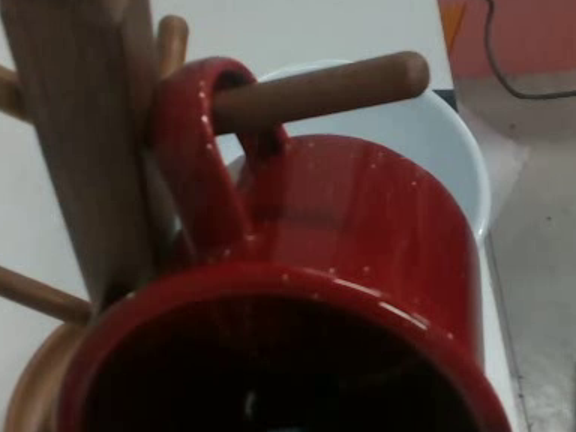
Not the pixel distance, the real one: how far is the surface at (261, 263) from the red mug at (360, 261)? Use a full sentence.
The actual distance between the surface at (261, 263) and the red mug at (360, 261) is close to 2.1 cm.

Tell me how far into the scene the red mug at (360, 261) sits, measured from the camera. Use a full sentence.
The depth of the red mug at (360, 261) is 18.6 cm.

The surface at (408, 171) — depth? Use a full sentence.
The surface at (408, 171) sits 23.2 cm from the camera.

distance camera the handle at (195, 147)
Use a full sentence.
The range from the camera to the handle at (195, 147) is 18.4 cm.

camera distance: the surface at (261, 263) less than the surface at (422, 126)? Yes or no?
yes

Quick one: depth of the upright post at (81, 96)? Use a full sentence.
The distance from the camera to the upright post at (81, 96) comes out to 17.7 cm.

